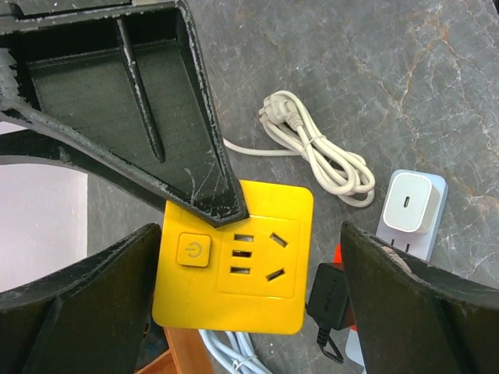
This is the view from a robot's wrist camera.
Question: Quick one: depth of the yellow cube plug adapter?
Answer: 13.0 cm

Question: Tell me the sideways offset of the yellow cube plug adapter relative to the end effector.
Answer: 0.6 cm to the left

